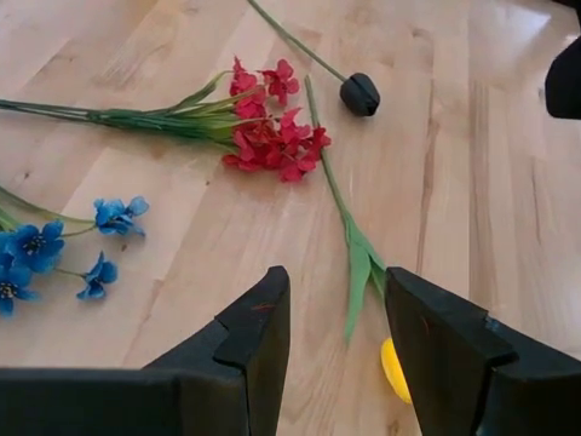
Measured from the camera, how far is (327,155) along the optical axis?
37.4 centimetres

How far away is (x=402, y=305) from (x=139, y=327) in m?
0.23

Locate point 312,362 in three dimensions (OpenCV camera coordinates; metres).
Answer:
(0.016, 0.101, 0.273)

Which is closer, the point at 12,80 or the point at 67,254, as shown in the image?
the point at 67,254

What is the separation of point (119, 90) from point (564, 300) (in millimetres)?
446

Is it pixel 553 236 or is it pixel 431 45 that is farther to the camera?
pixel 431 45

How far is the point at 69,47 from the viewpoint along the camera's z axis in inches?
15.37

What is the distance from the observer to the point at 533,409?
1.84 inches

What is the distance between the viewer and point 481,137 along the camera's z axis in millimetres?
424

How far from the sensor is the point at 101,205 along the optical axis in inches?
11.24

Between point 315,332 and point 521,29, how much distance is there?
55.6cm

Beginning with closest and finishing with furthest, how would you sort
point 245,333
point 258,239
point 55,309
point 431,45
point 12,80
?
point 245,333, point 55,309, point 258,239, point 12,80, point 431,45

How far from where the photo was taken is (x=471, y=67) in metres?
0.49

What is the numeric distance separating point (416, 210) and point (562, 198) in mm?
172

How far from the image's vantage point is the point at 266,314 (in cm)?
7.5

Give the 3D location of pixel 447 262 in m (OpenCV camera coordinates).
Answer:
(0.135, 0.038, 0.333)

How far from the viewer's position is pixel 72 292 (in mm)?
272
